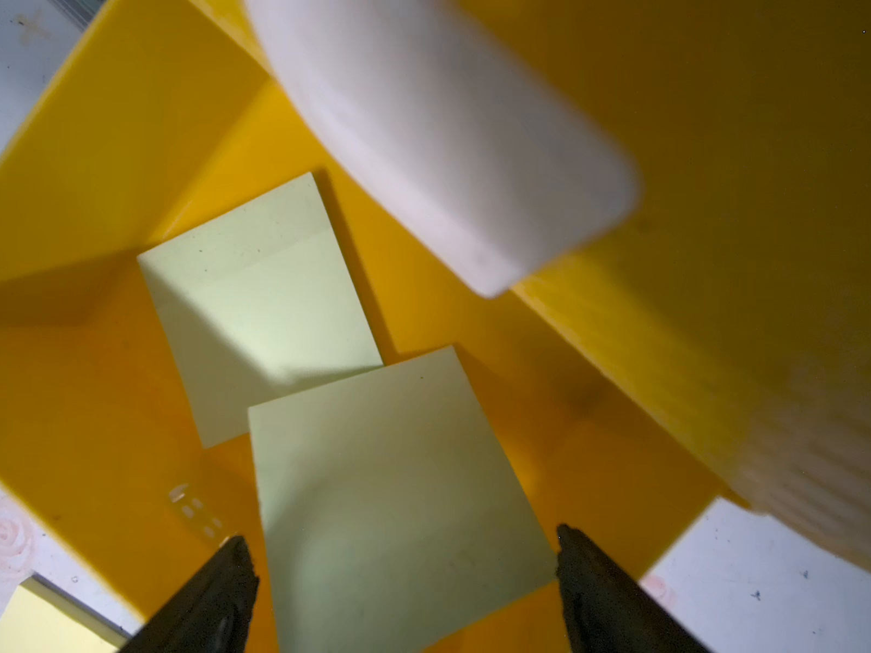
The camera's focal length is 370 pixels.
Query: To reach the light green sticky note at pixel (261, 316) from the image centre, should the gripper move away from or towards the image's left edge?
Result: towards
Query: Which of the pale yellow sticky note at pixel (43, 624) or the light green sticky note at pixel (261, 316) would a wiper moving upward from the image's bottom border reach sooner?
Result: the pale yellow sticky note
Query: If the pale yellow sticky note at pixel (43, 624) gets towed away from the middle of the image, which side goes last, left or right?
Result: right
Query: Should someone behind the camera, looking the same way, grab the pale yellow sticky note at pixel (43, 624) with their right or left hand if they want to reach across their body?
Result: right
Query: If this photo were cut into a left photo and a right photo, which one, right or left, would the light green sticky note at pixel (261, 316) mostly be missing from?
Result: right
